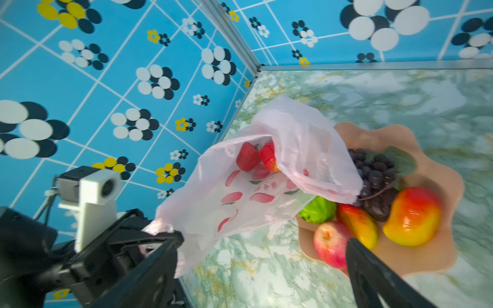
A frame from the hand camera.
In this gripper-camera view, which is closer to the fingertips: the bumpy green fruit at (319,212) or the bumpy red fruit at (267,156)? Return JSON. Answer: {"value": "bumpy green fruit"}
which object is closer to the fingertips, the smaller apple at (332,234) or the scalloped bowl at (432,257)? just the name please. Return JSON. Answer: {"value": "smaller apple"}
